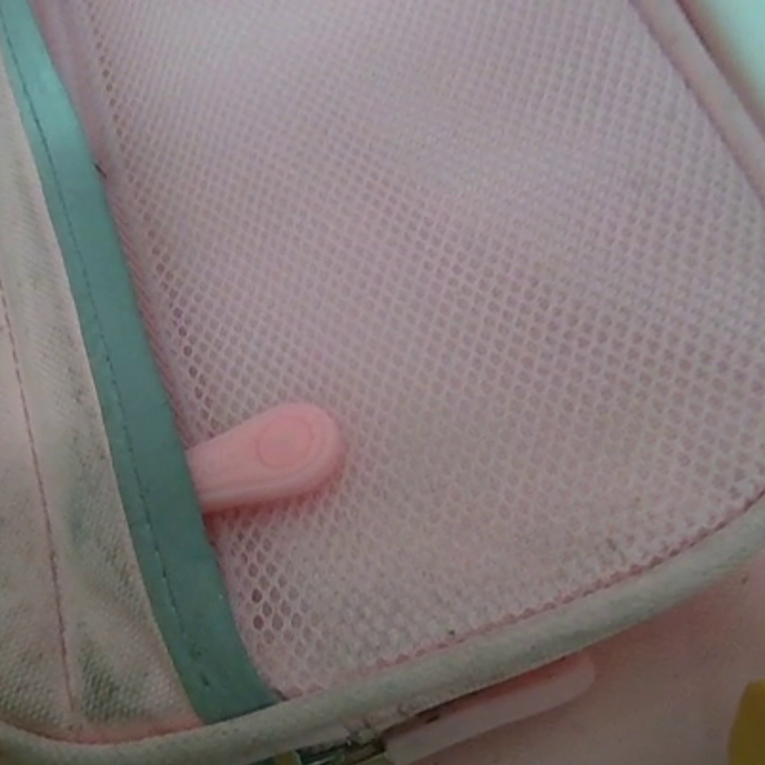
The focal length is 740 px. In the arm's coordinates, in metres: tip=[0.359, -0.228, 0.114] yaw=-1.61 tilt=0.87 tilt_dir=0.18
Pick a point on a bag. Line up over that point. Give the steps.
Bag: pixel (269, 391)
Where the gripper would land: (354, 722)
Offset right in the image: about -0.012 m
Offset up in the image: about 0.046 m
Image right, in the arm's axes = (cos(yaw), sin(yaw)) = (cos(-1.61), sin(-1.61)) = (-0.039, -0.999)
Image up, in the arm's axes = (-sin(yaw), cos(yaw)) = (0.999, -0.039)
Move = offset right * image right + offset up * image up = -0.012 * (-0.039, -0.999) + 0.046 * (0.999, -0.039) = (0.046, 0.010) m
Target = tip + move = (0.359, -0.228) + (0.046, 0.010) = (0.405, -0.218) m
Length of the move = sqrt(0.046^2 + 0.010^2) = 0.047 m
Lined up to begin with (within 0.02 m)? 0.047 >= 0.02, so no
